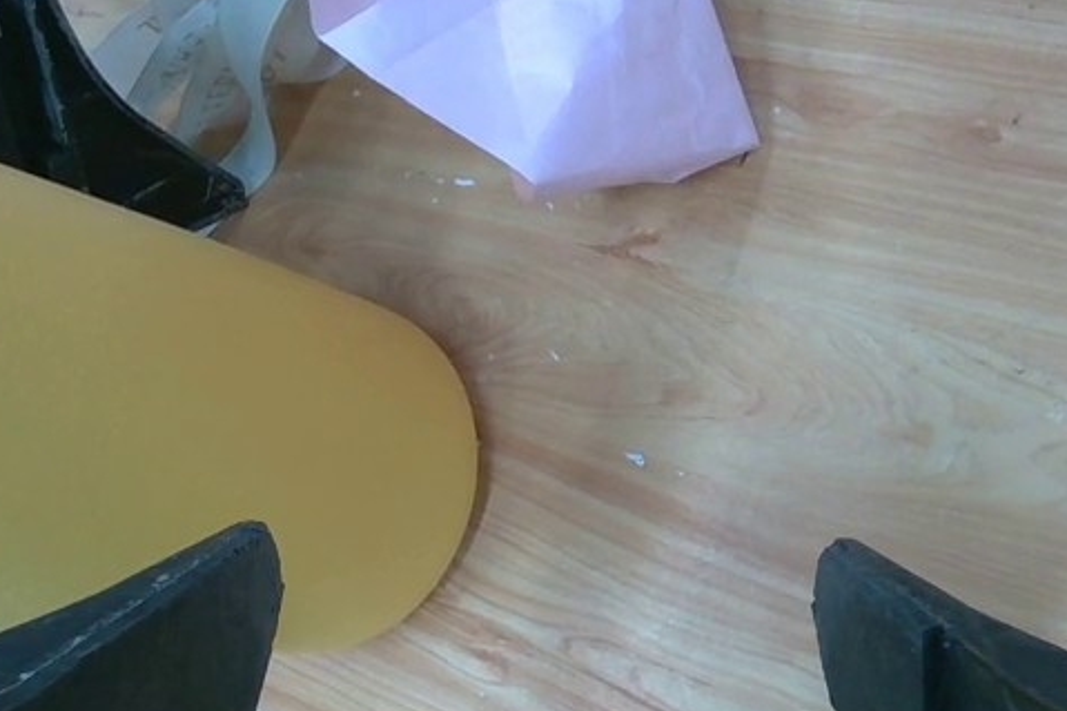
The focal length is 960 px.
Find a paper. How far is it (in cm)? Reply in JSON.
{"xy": [522, 12], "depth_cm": 26.7}
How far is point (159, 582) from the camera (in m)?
0.12
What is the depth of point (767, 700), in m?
0.28
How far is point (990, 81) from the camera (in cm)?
27.9
